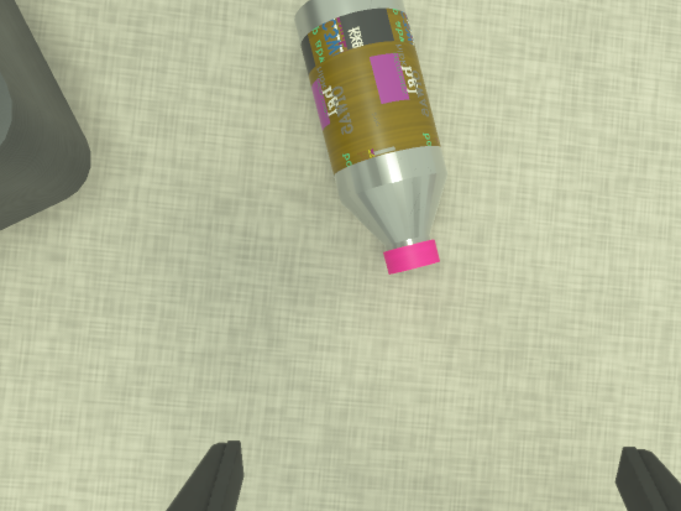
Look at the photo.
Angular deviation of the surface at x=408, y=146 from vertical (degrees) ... 76
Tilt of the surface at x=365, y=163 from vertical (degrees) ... 58
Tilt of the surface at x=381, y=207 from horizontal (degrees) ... 44
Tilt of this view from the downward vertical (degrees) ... 5
